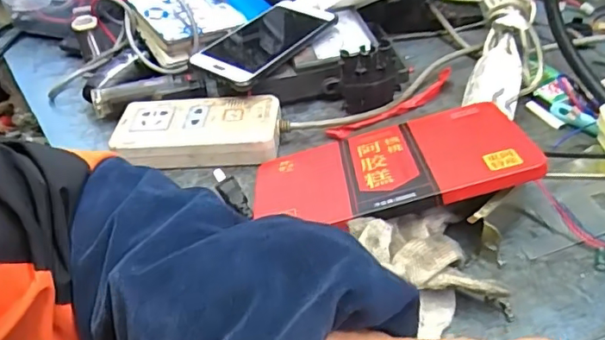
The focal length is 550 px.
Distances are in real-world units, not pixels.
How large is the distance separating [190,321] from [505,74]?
369 mm

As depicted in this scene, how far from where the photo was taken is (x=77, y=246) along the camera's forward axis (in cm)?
28.5

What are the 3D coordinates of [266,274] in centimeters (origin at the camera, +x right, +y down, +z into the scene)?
(-1.4, 4.1, 21.4)

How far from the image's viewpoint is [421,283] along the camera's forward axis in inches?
13.21

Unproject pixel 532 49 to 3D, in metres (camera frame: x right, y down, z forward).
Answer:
(0.226, -0.118, 0.538)

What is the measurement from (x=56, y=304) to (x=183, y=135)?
0.23m

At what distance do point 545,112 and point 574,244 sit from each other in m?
0.16

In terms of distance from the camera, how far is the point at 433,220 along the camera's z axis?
37.8 centimetres

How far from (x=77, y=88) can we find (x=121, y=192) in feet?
1.25

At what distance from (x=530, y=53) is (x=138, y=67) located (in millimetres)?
410

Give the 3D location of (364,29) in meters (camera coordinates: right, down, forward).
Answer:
(0.070, -0.158, 0.619)

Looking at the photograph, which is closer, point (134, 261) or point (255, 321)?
point (255, 321)

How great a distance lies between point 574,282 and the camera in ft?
1.17

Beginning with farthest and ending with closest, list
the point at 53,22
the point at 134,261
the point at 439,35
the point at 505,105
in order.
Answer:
the point at 53,22 → the point at 439,35 → the point at 505,105 → the point at 134,261

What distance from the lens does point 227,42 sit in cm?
58.0

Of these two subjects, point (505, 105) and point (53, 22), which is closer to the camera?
point (505, 105)

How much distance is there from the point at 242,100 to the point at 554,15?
28.3cm

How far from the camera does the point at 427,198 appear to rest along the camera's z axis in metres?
0.36

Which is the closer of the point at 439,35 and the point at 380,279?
the point at 380,279

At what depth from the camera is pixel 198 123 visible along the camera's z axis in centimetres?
49.6

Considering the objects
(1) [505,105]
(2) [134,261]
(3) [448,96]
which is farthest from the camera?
(3) [448,96]

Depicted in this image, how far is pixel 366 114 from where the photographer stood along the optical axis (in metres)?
0.52

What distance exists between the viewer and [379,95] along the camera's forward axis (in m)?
0.51
